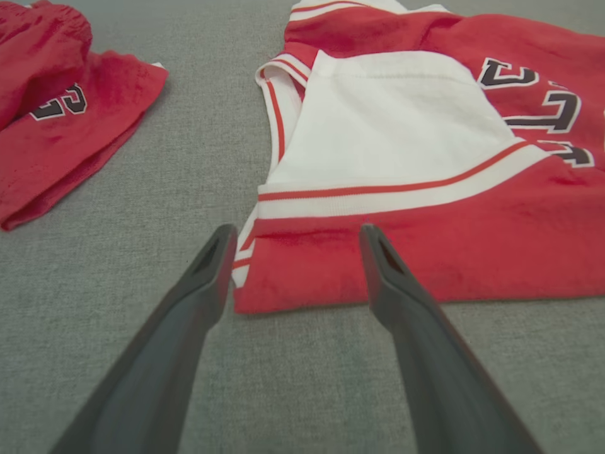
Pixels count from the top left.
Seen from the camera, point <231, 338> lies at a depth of 13.3 cm.
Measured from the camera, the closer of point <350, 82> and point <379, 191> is point <379, 191>.
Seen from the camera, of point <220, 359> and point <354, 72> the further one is point <354, 72>.
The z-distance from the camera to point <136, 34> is 25.6 cm.
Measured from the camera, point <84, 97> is 18.6 cm away.
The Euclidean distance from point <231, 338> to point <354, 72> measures 17.3 cm.
